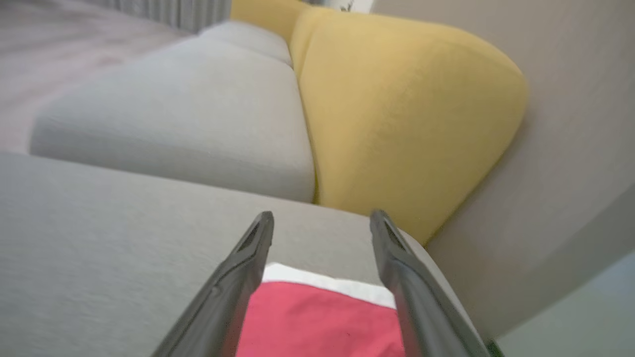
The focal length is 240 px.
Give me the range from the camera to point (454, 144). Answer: Approximately 18.3 inches.
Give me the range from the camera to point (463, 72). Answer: Approximately 16.0 inches.
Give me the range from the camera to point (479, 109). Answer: Approximately 17.3 inches.
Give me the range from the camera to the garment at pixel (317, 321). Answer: Approximately 7.6 inches.
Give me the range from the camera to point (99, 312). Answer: Approximately 7.2 inches.
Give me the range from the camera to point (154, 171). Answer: Approximately 19.1 inches.
